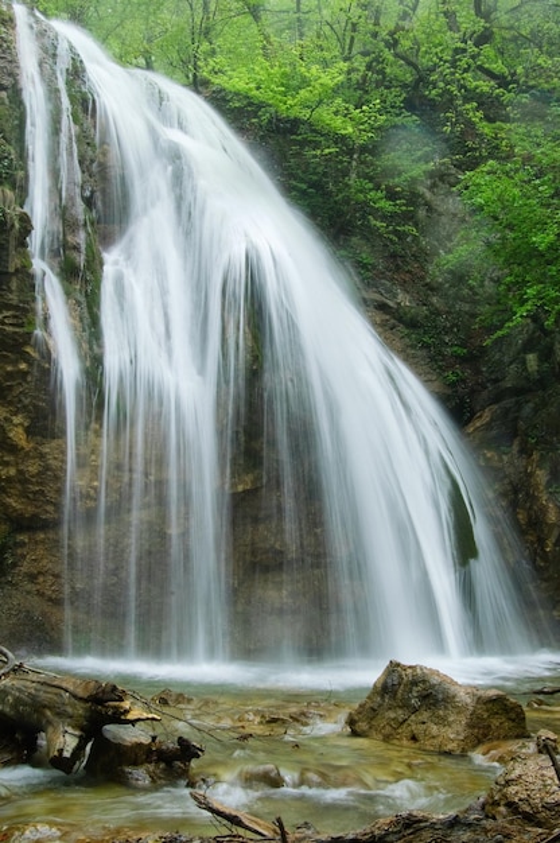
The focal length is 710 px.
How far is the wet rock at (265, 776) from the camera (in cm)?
452.7
